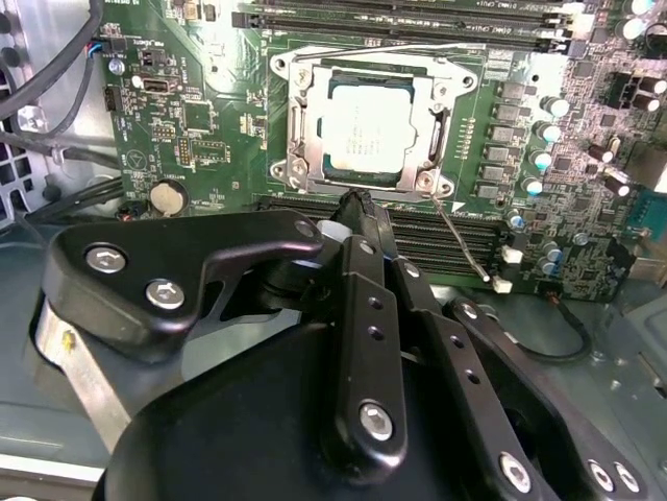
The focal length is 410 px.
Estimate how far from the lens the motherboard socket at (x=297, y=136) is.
22.1 cm
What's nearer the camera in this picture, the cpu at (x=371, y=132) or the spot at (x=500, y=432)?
the spot at (x=500, y=432)
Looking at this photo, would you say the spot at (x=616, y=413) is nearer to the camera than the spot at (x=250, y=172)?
yes
